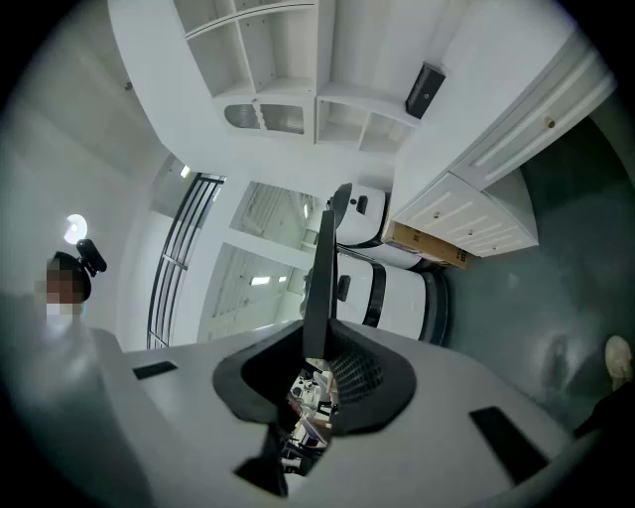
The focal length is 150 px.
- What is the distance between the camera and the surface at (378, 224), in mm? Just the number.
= 1077
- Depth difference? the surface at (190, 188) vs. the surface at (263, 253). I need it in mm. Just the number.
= 304
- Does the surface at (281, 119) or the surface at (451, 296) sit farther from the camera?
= surface at (451, 296)
